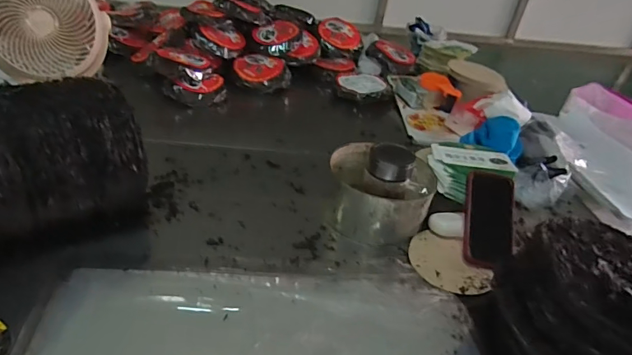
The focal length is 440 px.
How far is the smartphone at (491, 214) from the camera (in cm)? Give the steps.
Edges: (491, 172), (486, 269)
Real size across the view ~ 16.0 cm
Apparent size = sqrt((491 - 486)**2 + (269 - 172)**2) = 97 px
Depth = focal length * real size / apparent size = 440 * 16.0 / 97 = 72.6 cm
